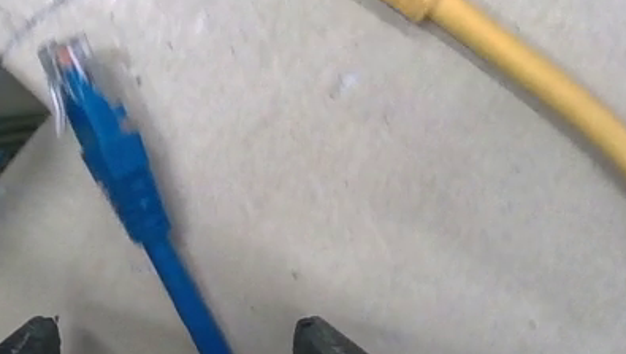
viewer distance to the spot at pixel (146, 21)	14.4 cm
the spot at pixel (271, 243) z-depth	15.2 cm
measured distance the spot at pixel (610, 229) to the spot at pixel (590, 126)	2.3 cm
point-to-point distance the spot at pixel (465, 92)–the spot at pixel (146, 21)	6.6 cm
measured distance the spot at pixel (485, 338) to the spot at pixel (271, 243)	5.1 cm
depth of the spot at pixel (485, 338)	15.6 cm
